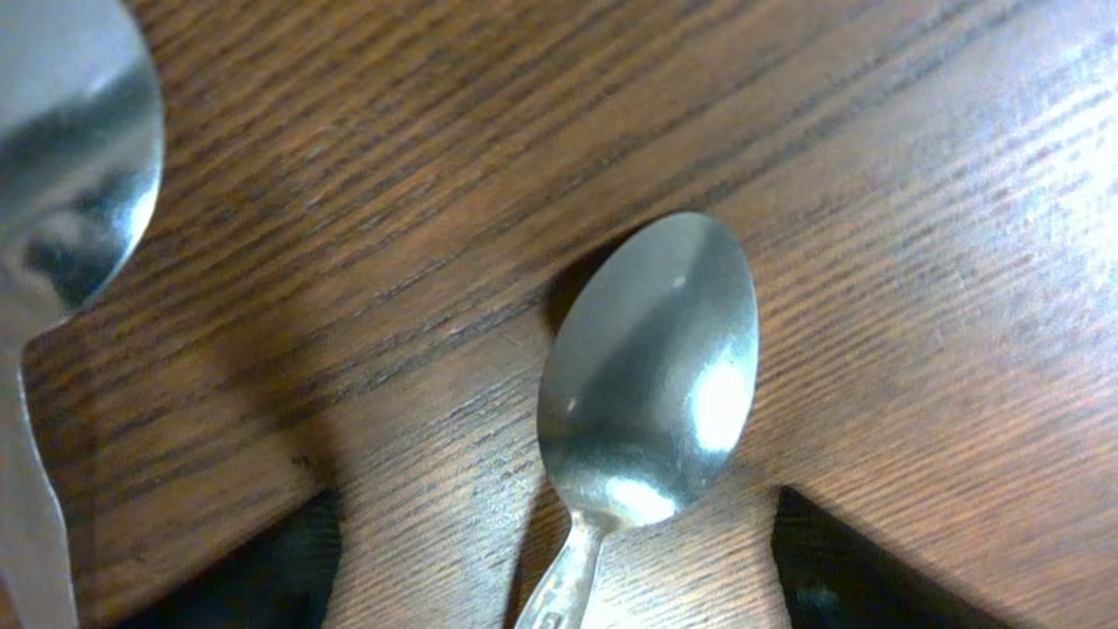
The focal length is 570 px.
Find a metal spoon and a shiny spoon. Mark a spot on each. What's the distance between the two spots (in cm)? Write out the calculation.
Metal spoon: at (79, 84), depth ≈ 6.8 cm
Shiny spoon: at (650, 373), depth ≈ 7.7 cm
Offset across the image ≈ 7.9 cm
Depth offset = 7.7 - 6.8 = 0.9 cm
Total distance = sqrt(offset across the image^2 + depth offset^2) = sqrt(7.9^2 + 0.9^2) = 8.0 cm
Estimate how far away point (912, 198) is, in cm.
7.8
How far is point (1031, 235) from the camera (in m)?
0.081
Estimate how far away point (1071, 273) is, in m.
0.083
